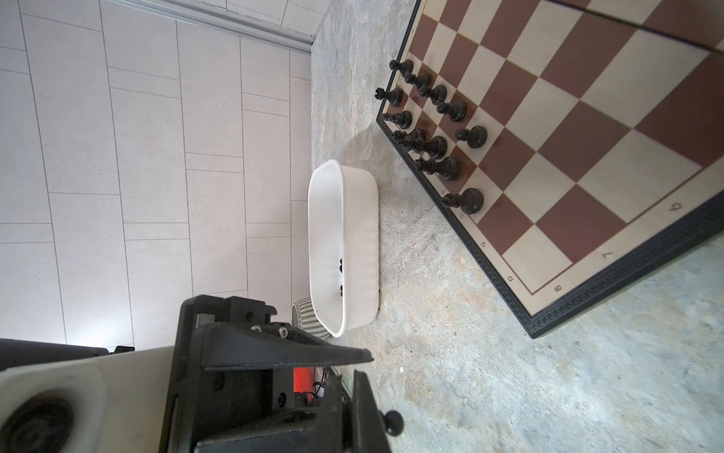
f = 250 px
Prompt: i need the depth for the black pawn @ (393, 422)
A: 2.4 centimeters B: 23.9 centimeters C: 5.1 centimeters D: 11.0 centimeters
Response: D

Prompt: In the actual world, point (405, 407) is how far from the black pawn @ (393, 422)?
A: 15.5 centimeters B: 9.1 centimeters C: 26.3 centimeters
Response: C

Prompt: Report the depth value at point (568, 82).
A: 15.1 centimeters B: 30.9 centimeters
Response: A

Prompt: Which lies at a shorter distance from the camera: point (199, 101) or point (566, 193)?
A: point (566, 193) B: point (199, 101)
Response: A

